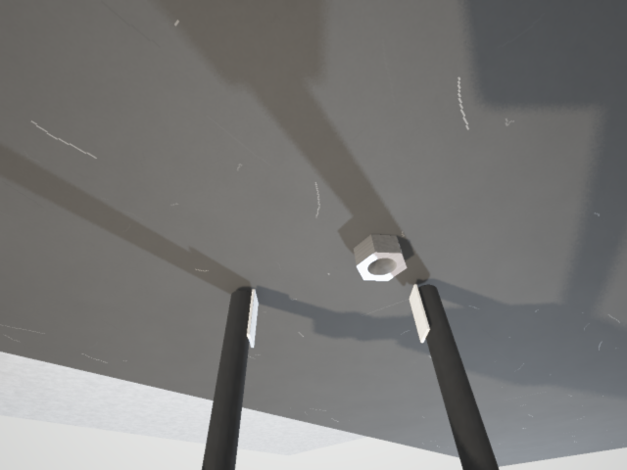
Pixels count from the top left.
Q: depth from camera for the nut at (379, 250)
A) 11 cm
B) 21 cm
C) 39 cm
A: A) 11 cm
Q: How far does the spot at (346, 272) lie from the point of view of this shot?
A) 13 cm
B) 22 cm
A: A) 13 cm
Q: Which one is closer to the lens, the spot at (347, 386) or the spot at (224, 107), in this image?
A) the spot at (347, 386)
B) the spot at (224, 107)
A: B) the spot at (224, 107)
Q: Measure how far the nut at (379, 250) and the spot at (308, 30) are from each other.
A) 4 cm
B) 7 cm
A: B) 7 cm
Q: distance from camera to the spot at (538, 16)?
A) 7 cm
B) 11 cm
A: A) 7 cm
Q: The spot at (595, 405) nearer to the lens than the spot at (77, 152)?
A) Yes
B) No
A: B) No
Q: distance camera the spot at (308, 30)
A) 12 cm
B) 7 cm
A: B) 7 cm
